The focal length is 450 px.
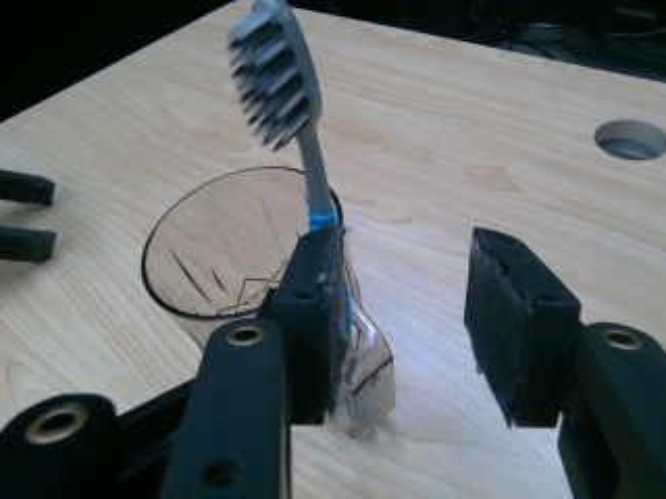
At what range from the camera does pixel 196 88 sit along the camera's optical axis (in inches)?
19.04

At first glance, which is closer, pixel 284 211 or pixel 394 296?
pixel 284 211

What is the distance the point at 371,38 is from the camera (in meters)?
0.49

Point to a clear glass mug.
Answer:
(232,250)

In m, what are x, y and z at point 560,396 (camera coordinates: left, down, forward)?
(-0.038, 0.025, 0.073)

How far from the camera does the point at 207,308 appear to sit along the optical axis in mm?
210

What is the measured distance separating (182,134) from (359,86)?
170 millimetres

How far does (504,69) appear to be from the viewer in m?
0.40

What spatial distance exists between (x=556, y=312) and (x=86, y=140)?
0.48 m

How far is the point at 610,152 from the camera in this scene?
1.067 feet

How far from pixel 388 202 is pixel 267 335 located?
0.830 ft

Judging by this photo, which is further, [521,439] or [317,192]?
[521,439]

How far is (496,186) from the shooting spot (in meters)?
0.30

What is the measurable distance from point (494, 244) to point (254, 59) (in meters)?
0.07

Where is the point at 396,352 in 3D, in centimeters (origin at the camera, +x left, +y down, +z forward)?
(-3.4, 5.5, 23.8)

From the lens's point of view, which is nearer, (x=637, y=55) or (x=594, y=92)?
(x=594, y=92)

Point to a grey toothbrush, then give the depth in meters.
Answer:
(288, 107), 0.106 meters

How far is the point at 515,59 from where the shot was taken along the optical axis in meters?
0.41

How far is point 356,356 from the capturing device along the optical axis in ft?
0.48
